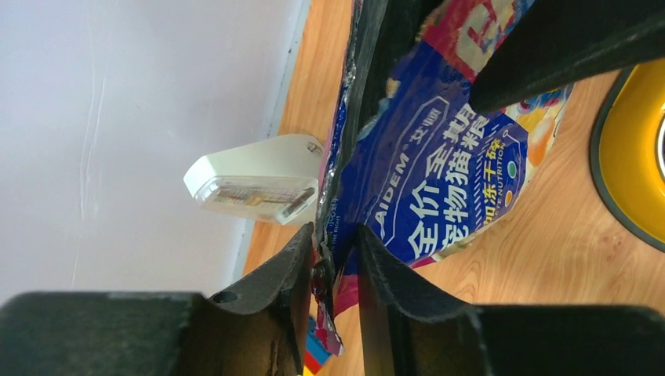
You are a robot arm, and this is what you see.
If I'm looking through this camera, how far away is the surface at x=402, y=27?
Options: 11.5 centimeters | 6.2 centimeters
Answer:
11.5 centimeters
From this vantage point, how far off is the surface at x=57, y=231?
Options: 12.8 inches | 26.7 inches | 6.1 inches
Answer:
12.8 inches
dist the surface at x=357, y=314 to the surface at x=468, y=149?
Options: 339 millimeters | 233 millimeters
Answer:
339 millimeters
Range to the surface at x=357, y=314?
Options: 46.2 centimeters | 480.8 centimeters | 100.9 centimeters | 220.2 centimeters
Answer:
46.2 centimeters
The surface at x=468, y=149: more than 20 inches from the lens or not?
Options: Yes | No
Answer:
No
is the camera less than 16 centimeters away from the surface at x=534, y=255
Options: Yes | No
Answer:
No
